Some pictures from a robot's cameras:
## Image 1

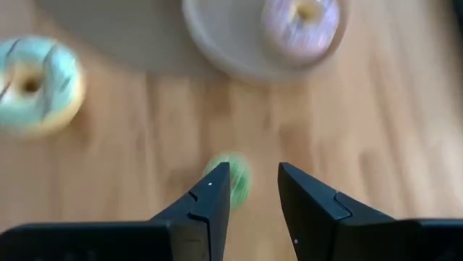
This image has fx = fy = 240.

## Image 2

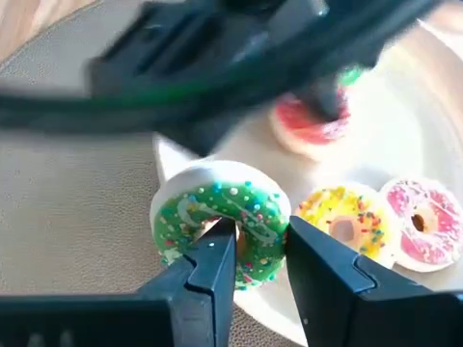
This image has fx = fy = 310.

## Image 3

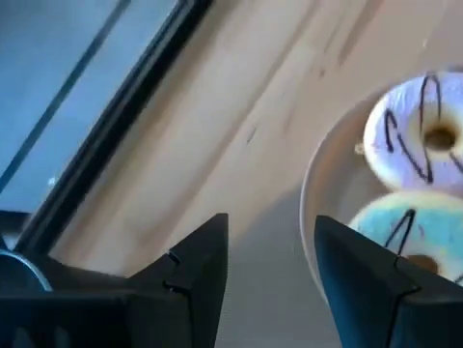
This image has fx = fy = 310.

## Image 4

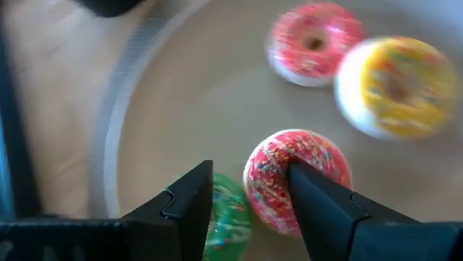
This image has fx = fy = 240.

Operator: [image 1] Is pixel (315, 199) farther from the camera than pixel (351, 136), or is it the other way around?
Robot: Pixel (351, 136)
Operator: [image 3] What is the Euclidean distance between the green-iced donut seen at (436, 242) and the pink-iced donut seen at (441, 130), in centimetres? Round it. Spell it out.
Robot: Seven centimetres
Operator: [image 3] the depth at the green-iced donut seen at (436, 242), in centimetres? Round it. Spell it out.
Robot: Fourteen centimetres
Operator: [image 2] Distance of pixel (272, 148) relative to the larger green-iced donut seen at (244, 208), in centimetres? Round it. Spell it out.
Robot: Nine centimetres
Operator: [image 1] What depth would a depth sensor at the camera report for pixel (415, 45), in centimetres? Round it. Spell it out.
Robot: Thirty centimetres
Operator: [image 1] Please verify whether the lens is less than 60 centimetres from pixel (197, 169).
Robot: Yes
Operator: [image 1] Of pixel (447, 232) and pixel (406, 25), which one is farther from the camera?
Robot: Pixel (406, 25)
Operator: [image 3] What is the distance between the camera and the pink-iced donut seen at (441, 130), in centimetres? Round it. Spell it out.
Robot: Seventeen centimetres
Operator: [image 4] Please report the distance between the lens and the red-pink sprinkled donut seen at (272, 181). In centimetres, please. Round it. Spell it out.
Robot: Eleven centimetres
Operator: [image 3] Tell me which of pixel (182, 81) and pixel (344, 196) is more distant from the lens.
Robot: Pixel (182, 81)
